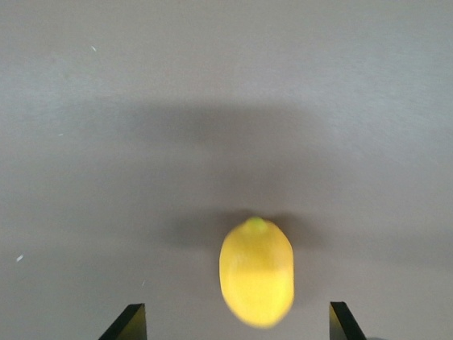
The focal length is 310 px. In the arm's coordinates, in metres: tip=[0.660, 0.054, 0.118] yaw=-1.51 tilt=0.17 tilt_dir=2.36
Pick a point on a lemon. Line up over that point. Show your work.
Lemon: pixel (257, 257)
Where the gripper would land: (253, 256)
Gap right in the image: about 0.003 m
Gap up in the image: about 0.000 m
Image right, in the arm's axes = (cos(yaw), sin(yaw)) = (cos(-1.51), sin(-1.51)) = (0.061, -0.998)
Image up, in the arm's axes = (-sin(yaw), cos(yaw)) = (0.998, 0.061)
Move = gap right * image right + gap up * image up = 0.003 * (0.061, -0.998) + 0.000 * (0.998, 0.061) = (0.000, -0.003) m
Target = tip + move = (0.660, 0.054) + (0.000, -0.003) = (0.660, 0.051) m
Distance to move = sqrt(0.000^2 + (-0.003)^2) = 0.003 m
Lined up before the move (within 0.02 m)? 0.003 < 0.02, so yes
